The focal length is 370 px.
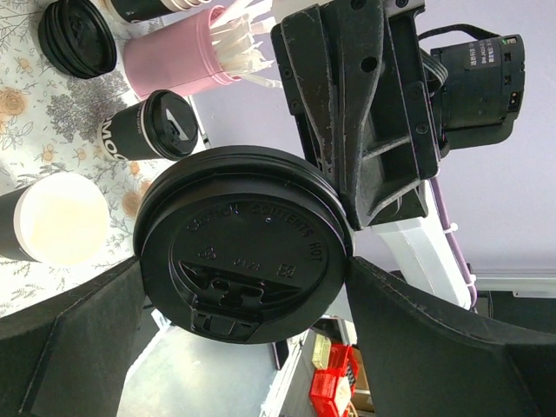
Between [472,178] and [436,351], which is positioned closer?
[436,351]

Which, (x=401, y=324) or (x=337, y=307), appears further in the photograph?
(x=337, y=307)

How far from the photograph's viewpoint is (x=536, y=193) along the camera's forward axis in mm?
716

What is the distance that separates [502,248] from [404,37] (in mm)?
723

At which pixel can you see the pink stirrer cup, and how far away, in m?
(174,56), 0.520 m

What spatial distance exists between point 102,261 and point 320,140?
1.377 feet

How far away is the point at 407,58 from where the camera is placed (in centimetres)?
20.6

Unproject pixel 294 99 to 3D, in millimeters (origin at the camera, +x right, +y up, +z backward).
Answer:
(9, 62, -215)

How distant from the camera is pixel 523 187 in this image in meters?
0.717

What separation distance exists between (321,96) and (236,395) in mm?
723

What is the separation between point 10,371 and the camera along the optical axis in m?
0.061

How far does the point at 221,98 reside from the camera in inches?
30.14

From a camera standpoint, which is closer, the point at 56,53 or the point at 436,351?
the point at 436,351

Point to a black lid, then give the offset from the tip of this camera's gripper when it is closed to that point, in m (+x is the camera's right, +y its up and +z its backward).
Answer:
(243,243), offset (0.000, 0.008, 0.014)

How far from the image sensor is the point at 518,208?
74.0 cm

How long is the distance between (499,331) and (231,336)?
110 millimetres

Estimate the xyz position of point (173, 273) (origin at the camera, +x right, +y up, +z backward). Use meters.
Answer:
(-0.040, -0.025, -0.140)

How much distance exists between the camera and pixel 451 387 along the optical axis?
75 mm

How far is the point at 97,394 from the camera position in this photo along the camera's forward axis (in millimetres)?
98
